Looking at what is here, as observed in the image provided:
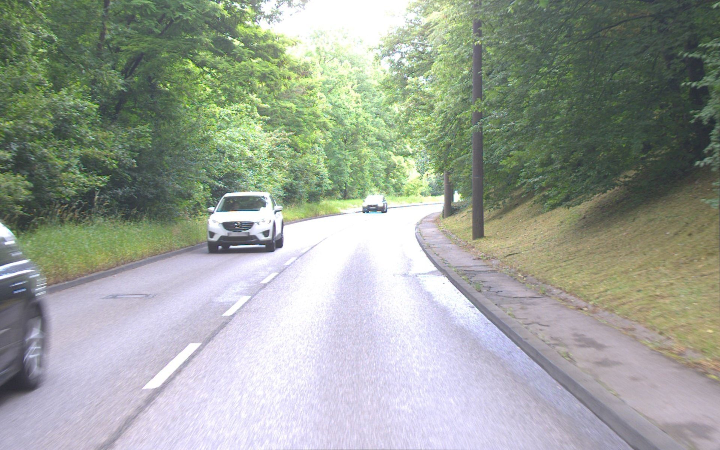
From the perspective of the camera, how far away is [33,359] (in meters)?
10.1

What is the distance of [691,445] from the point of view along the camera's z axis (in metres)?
7.50

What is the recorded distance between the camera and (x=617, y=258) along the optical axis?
20.9 metres

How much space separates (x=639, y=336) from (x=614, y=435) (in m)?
4.26

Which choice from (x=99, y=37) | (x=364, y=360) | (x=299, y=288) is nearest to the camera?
(x=364, y=360)

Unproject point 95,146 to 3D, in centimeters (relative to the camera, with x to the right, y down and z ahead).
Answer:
(-647, -181, 3178)

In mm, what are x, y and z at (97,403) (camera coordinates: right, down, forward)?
(-1906, 1330, 9407)

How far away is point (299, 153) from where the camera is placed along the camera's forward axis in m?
77.6

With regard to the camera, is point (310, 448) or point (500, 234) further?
point (500, 234)

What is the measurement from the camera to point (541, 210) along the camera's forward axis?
126 feet

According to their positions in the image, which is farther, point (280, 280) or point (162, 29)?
point (162, 29)

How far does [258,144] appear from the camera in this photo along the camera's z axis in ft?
184

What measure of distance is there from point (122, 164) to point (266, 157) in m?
24.8

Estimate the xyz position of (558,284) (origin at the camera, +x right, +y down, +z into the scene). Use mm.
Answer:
(3048, 961, 19446)

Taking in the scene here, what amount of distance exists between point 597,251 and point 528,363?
11.4 meters

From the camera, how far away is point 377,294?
1998 centimetres

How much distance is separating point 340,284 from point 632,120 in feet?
38.1

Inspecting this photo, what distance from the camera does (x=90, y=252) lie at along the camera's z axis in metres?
23.7

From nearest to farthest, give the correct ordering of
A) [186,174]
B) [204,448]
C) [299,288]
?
[204,448] < [299,288] < [186,174]

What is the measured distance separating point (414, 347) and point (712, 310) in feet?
9.89

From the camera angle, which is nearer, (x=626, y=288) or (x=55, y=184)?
(x=626, y=288)

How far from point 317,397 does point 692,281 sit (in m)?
7.22

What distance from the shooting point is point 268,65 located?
37.2 m
